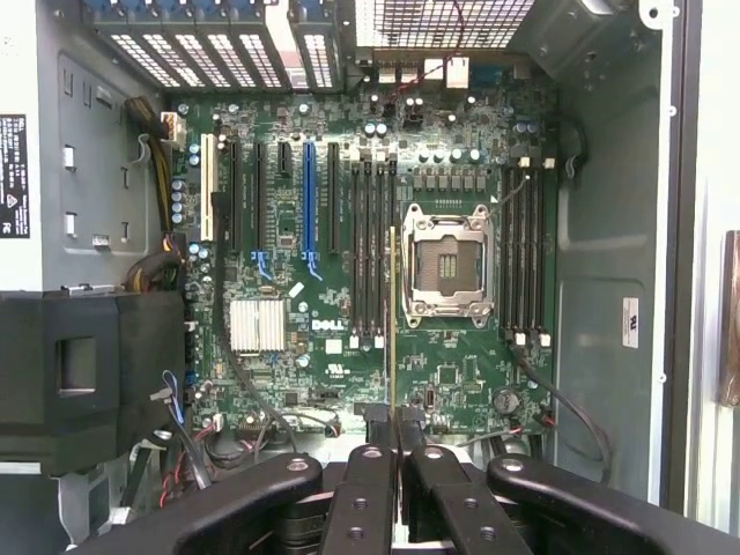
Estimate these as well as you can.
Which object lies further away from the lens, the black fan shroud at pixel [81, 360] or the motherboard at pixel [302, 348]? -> motherboard
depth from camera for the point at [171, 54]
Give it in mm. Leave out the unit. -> 310
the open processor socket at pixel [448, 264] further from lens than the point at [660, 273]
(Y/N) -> Y.
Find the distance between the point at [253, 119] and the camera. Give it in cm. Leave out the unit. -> 38.0
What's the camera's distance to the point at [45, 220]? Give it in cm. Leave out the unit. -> 24.3
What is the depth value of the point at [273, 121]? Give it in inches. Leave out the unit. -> 15.0
